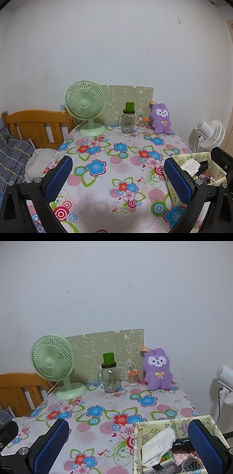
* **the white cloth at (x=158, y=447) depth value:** 9.2 in.
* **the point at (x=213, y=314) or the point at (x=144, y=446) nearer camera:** The point at (x=144, y=446).
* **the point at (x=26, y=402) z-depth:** 35.0 in.
